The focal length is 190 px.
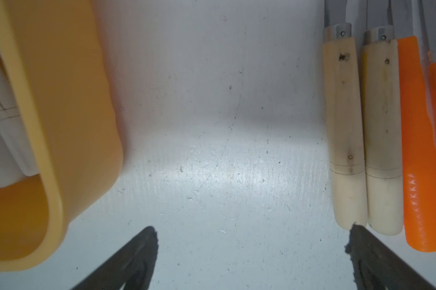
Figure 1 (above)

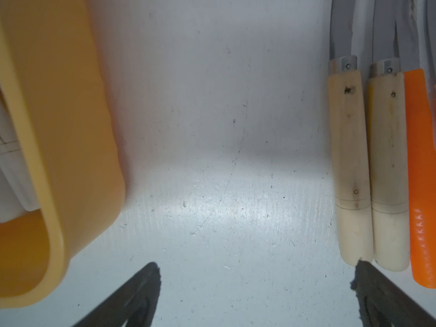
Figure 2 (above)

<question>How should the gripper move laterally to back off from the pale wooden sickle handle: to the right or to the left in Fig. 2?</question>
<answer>left</answer>
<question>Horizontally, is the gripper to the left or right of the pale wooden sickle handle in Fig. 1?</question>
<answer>left</answer>
